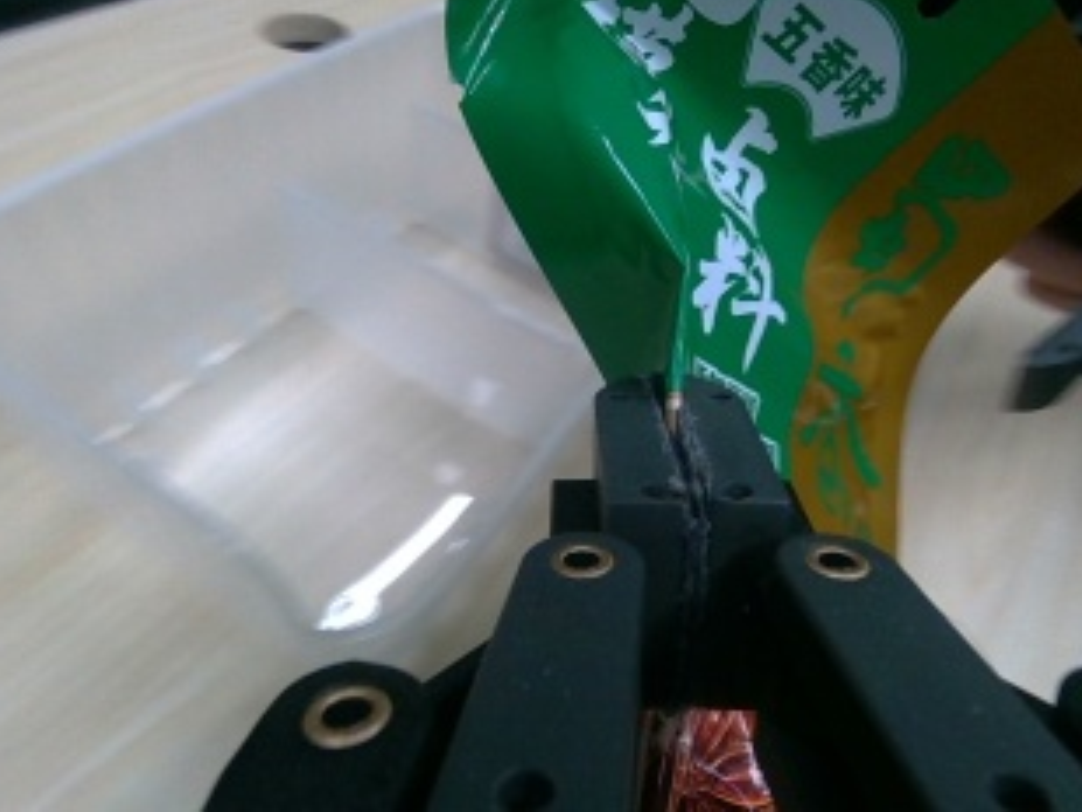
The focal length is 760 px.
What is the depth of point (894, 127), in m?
0.146
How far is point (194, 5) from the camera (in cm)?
45.4
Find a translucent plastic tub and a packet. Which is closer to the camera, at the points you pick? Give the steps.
Translucent plastic tub: at (253, 302), depth ~ 29.5 cm
Packet: at (779, 141), depth ~ 14.5 cm
Comparison: 14.5 < 29.5
Closer to the camera: packet
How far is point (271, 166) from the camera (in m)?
0.270
